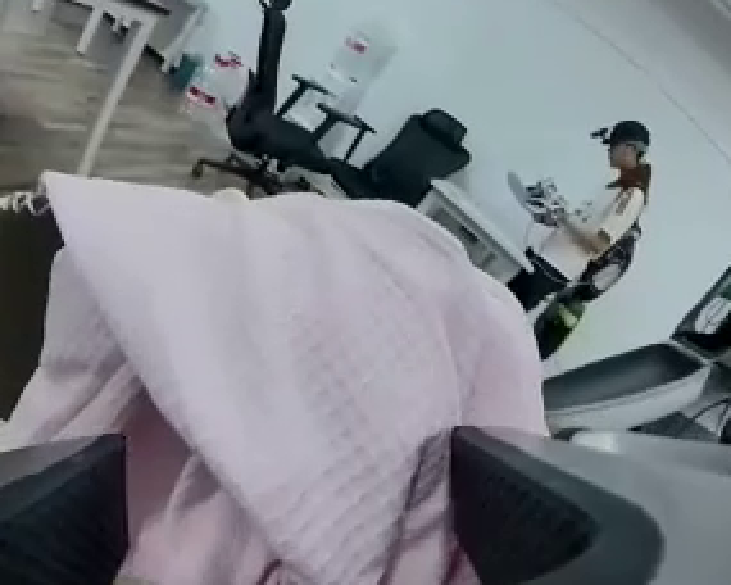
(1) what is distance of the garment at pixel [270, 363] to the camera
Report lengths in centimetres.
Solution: I'd say 9.8 cm.
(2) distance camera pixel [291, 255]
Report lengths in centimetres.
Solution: Roughly 11.2 cm from the viewpoint.
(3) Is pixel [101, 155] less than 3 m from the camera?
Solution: yes
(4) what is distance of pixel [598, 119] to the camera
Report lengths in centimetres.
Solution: I'd estimate 212.6 cm.
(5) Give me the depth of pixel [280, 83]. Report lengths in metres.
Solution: I'd say 2.523 m.
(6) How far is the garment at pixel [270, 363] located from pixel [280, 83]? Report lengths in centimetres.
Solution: About 292.9 cm.
